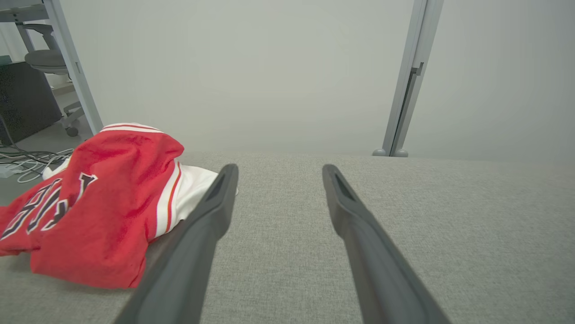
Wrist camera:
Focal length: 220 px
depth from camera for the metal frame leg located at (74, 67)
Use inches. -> 26.3 inches
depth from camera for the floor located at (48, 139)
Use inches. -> 51.1 inches
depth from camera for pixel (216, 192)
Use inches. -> 3.5 inches
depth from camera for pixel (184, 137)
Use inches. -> 29.3 inches
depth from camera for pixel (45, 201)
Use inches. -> 7.6 inches
